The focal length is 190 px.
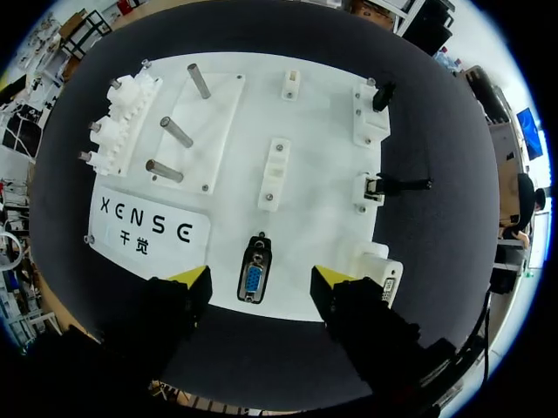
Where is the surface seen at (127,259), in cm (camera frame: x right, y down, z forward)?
(-13.8, 5.5, 13.6)

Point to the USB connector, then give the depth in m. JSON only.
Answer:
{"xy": [379, 97], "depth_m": 0.113}

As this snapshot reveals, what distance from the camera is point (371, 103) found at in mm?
127

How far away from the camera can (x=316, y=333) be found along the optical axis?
5.63 inches

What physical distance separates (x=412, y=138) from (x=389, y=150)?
0.163ft

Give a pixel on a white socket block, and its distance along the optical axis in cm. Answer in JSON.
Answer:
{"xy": [377, 271], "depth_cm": 8.8}

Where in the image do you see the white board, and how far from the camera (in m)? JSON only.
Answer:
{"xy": [323, 114], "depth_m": 0.147}

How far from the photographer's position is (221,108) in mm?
142

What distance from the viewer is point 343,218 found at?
0.142 meters

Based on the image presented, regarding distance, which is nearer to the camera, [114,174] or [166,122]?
[166,122]

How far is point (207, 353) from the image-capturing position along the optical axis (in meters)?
0.140

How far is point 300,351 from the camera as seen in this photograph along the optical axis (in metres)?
0.142

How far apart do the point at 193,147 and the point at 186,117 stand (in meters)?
0.034

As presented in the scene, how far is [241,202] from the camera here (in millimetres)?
142

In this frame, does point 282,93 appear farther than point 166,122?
Yes

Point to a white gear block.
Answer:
(118,122)

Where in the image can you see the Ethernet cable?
[388, 185]

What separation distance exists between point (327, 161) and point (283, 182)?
41 mm

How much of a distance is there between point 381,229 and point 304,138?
0.361ft

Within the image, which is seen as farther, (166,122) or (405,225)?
(405,225)

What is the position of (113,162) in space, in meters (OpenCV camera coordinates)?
(-0.160, -0.043, 0.137)

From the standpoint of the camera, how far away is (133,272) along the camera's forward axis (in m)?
0.136
